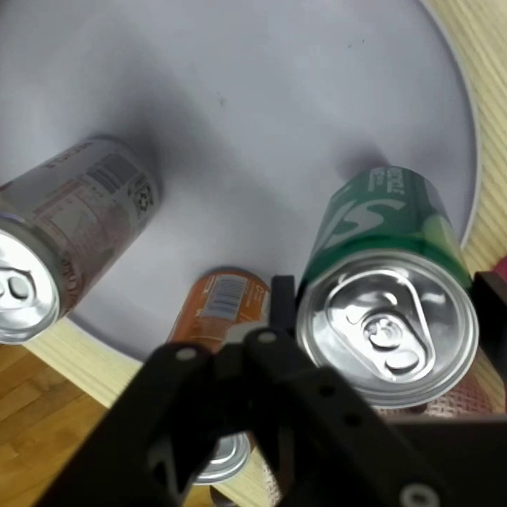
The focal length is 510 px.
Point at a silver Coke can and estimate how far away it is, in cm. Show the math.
Pixel: (68, 219)
Endpoints: (2, 187), (87, 291)
Size in pixels = sqrt((87 - 2)^2 + (291 - 187)^2) = 134 px
Physical size ≈ 5.2 cm
Depth = focal length * physical size / size in pixels = 510 * 5.2 / 134 = 19.8 cm
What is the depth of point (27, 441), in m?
1.49
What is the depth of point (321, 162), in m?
0.27
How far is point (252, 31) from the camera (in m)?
0.24
